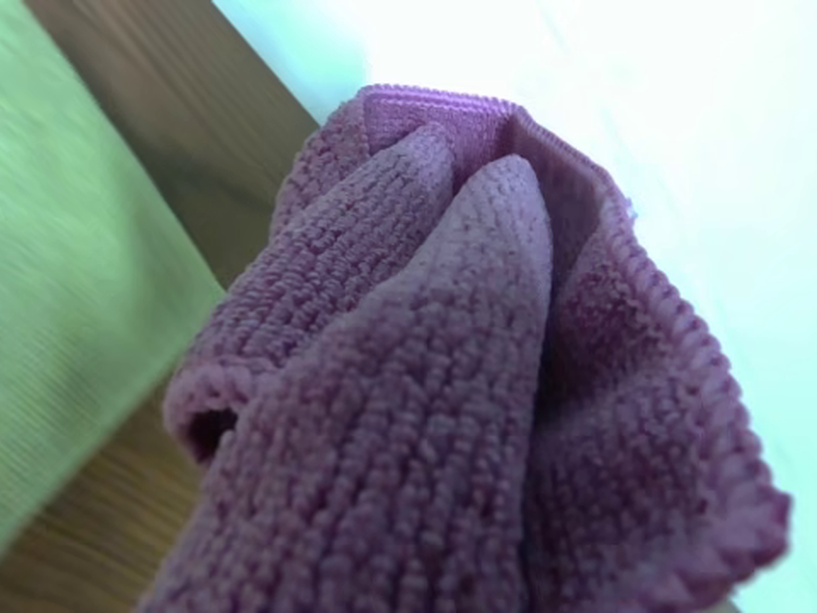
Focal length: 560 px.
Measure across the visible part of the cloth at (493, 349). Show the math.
Physical size ≈ 6.9 cm
Endpoints: (191, 349), (719, 349)
Size in the image = 719 - 191 = 528 px
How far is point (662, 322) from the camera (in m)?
0.078
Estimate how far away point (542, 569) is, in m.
0.063
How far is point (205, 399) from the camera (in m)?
0.071
